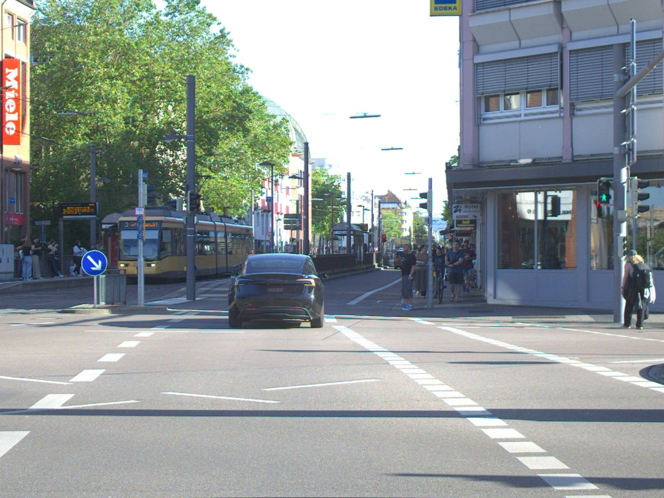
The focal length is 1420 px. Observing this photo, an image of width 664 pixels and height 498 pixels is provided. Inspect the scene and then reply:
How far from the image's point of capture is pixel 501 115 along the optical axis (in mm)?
39252

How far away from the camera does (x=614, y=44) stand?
3567 cm

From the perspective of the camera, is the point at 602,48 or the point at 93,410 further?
the point at 602,48

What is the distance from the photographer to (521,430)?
11212 mm

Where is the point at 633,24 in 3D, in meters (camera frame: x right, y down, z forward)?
(7.43, -5.49, 35.16)

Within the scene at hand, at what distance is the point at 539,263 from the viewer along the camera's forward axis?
4660 centimetres

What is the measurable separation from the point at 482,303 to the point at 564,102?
6478 millimetres

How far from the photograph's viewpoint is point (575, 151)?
1446 inches

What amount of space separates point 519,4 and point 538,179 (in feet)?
15.9

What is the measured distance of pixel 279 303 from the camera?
26.2m

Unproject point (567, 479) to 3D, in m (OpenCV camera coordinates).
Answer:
(1.47, 1.42, 8.89)

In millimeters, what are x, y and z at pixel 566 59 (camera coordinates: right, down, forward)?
(6058, -4877, 36842)

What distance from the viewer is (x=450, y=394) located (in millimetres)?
14129

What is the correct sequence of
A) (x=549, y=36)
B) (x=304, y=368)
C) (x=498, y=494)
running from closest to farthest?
(x=498, y=494) → (x=304, y=368) → (x=549, y=36)

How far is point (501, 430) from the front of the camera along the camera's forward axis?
11224mm

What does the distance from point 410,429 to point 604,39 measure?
26.3 meters

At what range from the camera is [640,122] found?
33.2 metres

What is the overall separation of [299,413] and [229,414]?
61 cm

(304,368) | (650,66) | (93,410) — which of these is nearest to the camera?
(93,410)

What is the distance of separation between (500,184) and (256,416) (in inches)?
1034

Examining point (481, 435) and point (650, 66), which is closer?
point (481, 435)

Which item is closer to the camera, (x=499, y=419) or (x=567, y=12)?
(x=499, y=419)

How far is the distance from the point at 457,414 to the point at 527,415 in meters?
0.59
